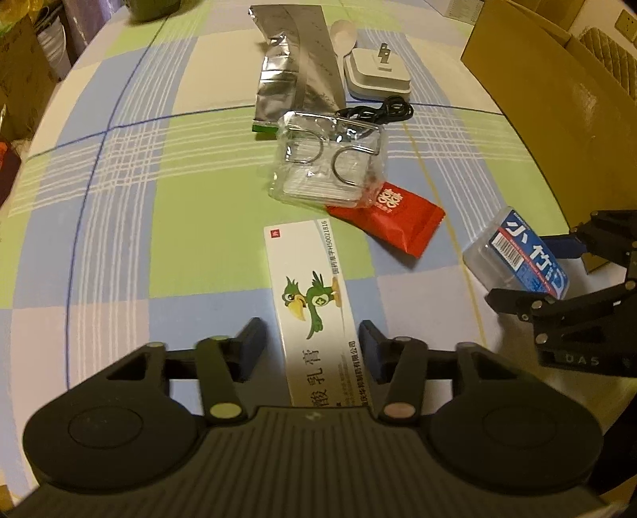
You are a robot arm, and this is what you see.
Input: Q: distance between the white charger seen at (x=378, y=74) and the white ointment box seen at (x=315, y=303), in inches?
Output: 8.6 inches
Input: Q: distance between the spot at (x=430, y=269) and the spot at (x=481, y=58), in inches?
Output: 12.5 inches
Input: Q: distance between the spot at (x=304, y=115) and the spot at (x=205, y=336), in inches?
Output: 6.6 inches
